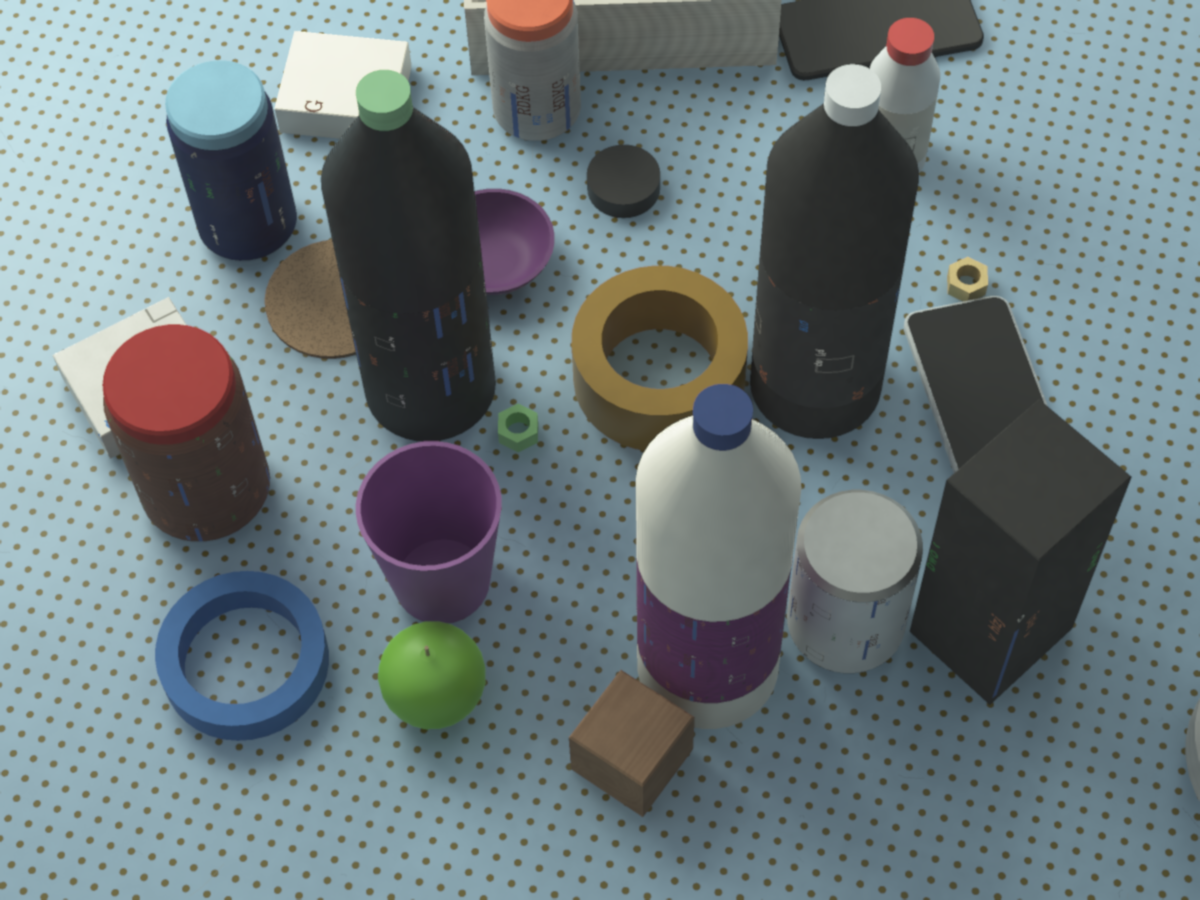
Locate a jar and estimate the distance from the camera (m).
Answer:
[231,160], 1.446 m

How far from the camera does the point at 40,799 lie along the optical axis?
135.9 cm

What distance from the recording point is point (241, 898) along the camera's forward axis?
1.326m

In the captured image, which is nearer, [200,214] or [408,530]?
[408,530]

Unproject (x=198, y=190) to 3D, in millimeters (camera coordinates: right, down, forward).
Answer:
(-265, -171, 1481)

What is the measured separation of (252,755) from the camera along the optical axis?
1371mm

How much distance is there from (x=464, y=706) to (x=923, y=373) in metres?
0.387

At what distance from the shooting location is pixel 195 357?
134.9 centimetres

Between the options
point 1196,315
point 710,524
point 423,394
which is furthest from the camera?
point 1196,315

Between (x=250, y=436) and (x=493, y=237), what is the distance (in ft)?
0.844

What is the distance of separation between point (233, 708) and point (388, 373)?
0.750 ft

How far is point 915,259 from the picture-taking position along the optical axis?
1.541m

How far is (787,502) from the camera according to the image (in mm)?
1176

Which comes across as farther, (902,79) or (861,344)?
(902,79)

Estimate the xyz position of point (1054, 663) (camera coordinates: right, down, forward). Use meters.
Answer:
(0.282, 0.132, 1.391)

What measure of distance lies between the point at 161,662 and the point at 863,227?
19.75 inches

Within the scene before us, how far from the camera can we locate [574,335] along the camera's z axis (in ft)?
4.787

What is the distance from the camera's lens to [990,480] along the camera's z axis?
48.41 inches

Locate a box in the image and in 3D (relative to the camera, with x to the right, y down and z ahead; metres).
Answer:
(1016, 549), at (0.226, 0.054, 1.218)
